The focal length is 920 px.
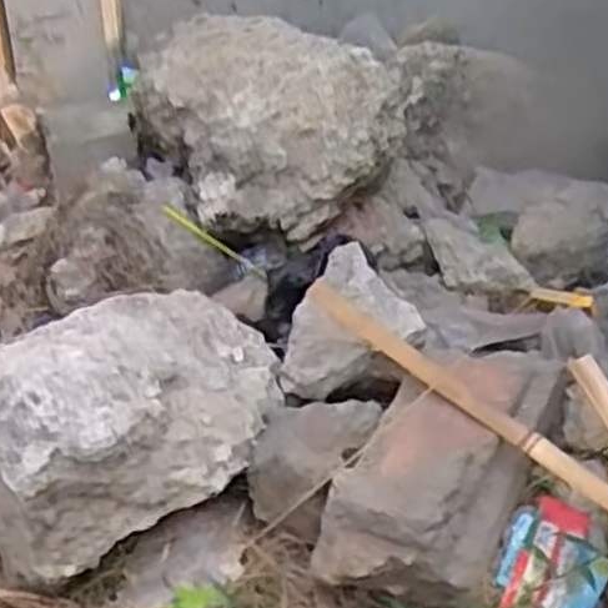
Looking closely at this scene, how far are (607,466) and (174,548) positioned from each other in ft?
1.619

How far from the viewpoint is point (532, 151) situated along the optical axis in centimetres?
154.2

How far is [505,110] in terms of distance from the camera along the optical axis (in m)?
1.508

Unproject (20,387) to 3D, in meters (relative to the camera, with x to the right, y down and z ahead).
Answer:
(-0.261, 0.079, 0.852)

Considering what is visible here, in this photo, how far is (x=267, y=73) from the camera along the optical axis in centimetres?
123.9

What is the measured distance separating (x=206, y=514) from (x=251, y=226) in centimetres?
39.8

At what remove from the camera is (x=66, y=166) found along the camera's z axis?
56.22 inches

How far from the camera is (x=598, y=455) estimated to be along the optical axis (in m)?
1.024

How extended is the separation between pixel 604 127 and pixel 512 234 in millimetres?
339

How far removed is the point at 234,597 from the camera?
3.015 ft

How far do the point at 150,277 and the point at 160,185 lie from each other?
0.158 m

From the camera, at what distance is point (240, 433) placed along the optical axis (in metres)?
0.934

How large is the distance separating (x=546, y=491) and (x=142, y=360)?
451mm

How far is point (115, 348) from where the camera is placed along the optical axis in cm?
93.1

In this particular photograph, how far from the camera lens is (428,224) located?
1305 millimetres

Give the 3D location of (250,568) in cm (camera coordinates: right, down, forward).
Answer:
(-5.5, 27.3, 92.9)

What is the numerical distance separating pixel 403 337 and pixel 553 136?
67.5 centimetres

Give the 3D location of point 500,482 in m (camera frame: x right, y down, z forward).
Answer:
(0.196, 0.179, 0.901)
